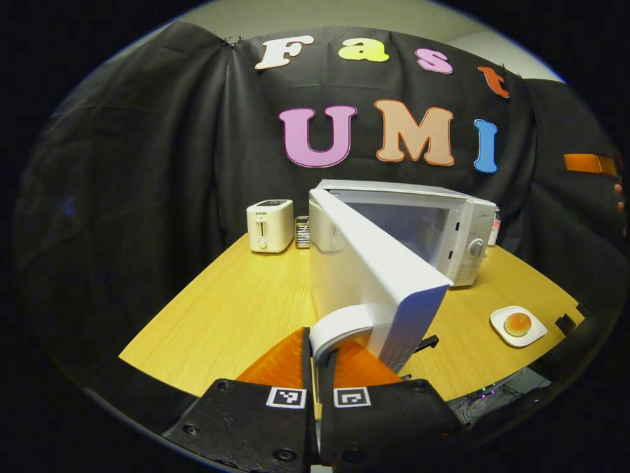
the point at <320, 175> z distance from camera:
31.0 inches
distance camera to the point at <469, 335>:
10.6 inches
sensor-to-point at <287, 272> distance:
20.6 inches
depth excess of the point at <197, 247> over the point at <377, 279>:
25.7 inches
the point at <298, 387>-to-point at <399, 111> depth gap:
22.0 inches
